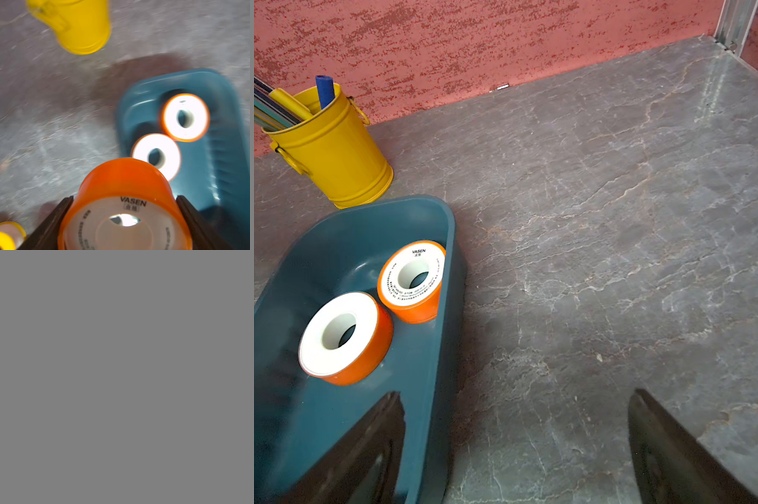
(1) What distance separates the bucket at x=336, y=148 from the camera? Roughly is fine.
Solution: 13 inches.
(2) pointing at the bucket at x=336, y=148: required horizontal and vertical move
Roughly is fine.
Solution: Left by 8 inches, then up by 1 inch.
